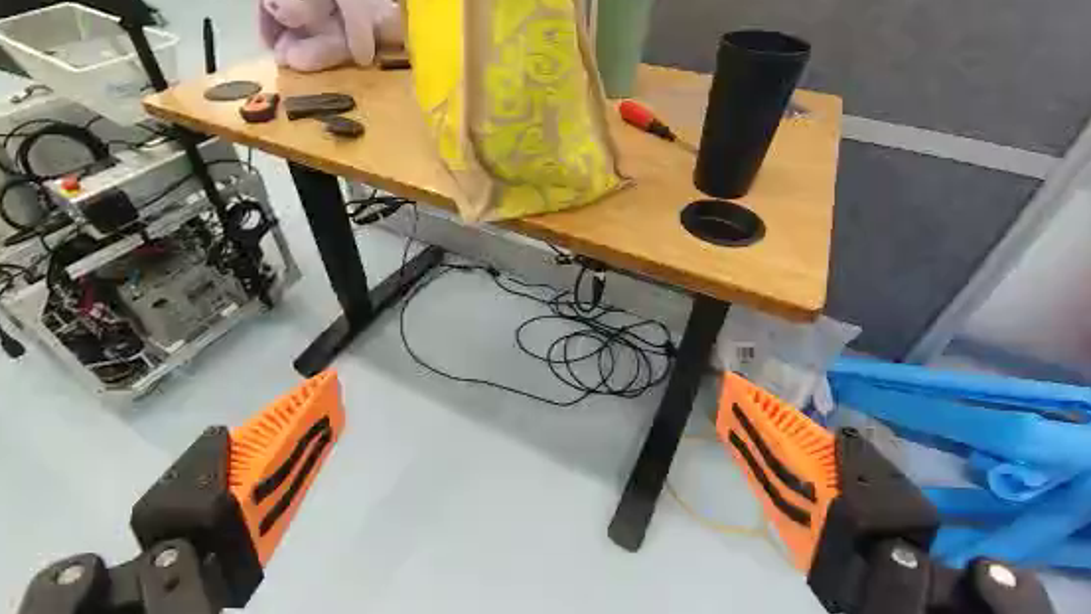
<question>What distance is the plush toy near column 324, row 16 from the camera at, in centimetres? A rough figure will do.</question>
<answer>86 centimetres</answer>
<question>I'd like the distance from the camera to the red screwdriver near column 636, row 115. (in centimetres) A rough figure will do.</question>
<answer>73 centimetres</answer>
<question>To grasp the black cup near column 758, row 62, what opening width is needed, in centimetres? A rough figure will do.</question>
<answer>8 centimetres</answer>
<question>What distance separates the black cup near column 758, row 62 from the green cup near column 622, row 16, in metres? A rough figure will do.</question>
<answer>0.33 metres</answer>
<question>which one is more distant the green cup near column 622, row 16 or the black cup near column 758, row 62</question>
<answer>the green cup</answer>
